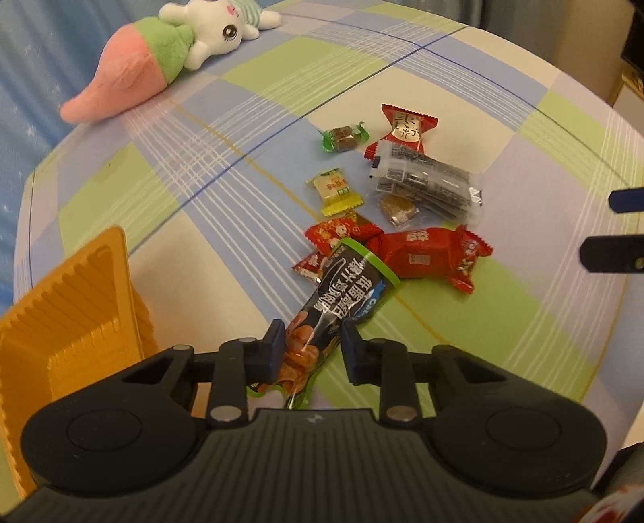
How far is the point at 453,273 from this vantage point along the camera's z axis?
0.18 meters

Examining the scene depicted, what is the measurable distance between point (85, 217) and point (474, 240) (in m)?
0.40

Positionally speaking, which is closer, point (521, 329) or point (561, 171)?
point (521, 329)

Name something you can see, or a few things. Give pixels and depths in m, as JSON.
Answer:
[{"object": "green-ended candy", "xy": [344, 137], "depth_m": 0.243}, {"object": "yellow candy", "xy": [334, 191], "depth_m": 0.222}, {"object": "orange plastic tray", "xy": [64, 318], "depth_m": 0.189}, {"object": "red-and-gold candy", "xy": [407, 129], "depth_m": 0.217}]

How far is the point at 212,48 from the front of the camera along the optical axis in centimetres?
35.6

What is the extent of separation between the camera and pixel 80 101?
0.32 metres

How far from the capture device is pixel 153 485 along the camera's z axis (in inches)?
1.42

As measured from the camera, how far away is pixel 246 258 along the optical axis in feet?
0.73

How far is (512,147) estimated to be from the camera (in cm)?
22.9

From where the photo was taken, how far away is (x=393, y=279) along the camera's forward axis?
0.17 meters

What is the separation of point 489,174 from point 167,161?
12.54 inches

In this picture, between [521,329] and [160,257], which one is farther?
[160,257]

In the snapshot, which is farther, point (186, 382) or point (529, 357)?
point (529, 357)

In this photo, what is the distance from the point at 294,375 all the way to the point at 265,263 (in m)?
0.10

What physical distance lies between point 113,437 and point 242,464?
0.03m

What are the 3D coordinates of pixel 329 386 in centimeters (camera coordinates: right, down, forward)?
(0.9, 8.1, 17.3)

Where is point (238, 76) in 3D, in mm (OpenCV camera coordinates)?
(-102, -241, 344)

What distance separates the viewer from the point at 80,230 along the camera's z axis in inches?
10.70
